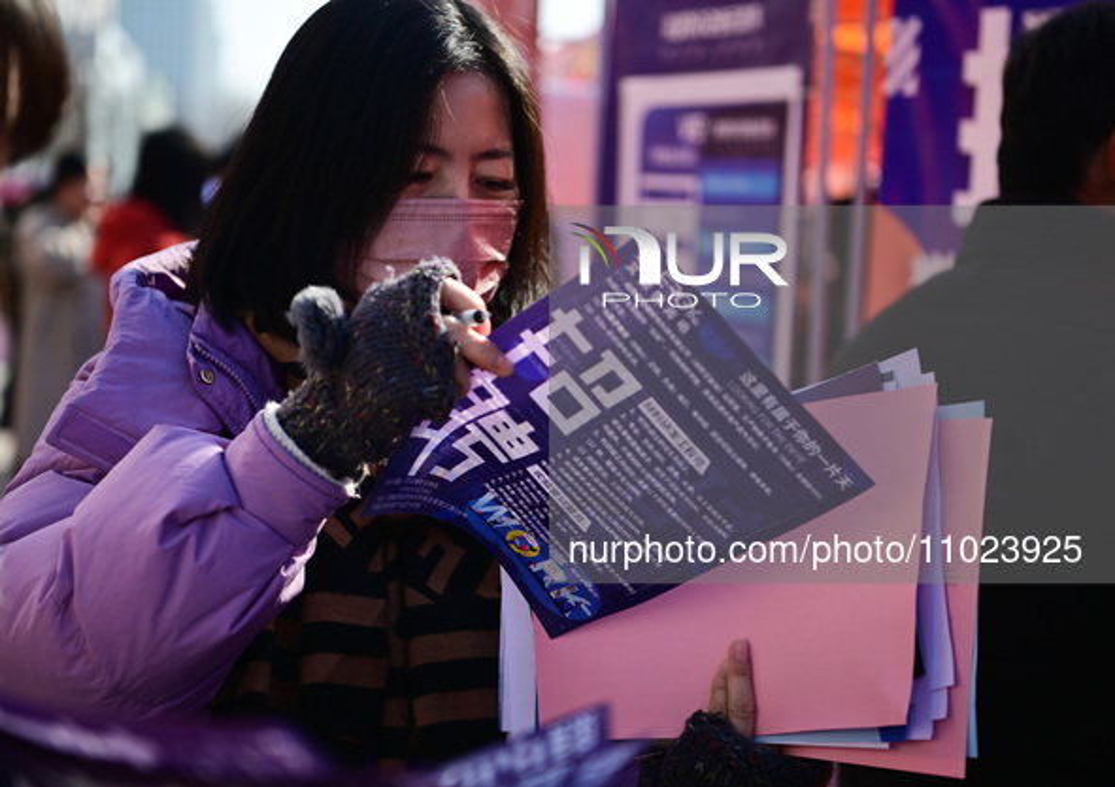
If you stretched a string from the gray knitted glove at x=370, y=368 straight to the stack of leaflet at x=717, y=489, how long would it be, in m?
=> ~0.29 metres.
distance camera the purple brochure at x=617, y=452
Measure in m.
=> ~1.40 metres.
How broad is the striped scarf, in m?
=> ~0.26 metres.
